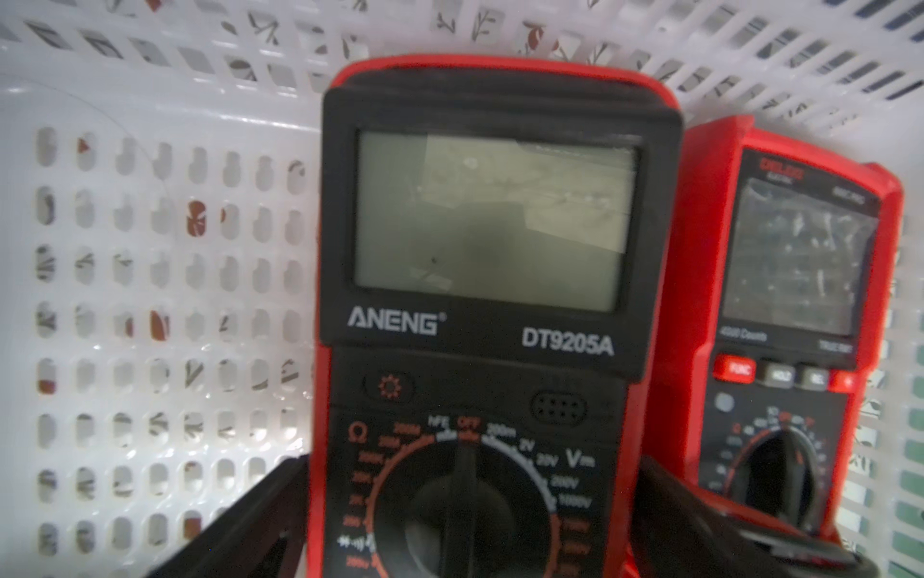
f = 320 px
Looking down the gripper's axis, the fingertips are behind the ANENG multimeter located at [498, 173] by 0.9 centimetres.
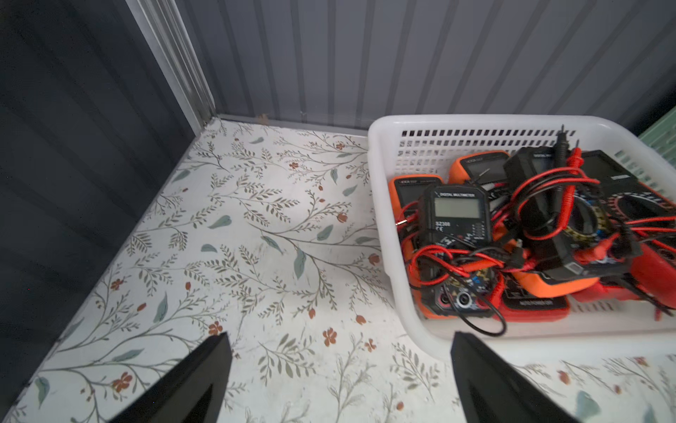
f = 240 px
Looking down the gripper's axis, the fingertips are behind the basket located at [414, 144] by 27.4 centimetres.
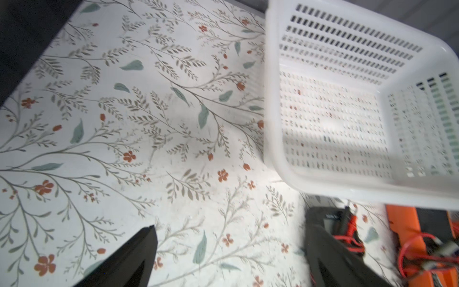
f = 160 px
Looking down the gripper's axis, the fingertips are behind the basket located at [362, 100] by 28.0 centimetres.
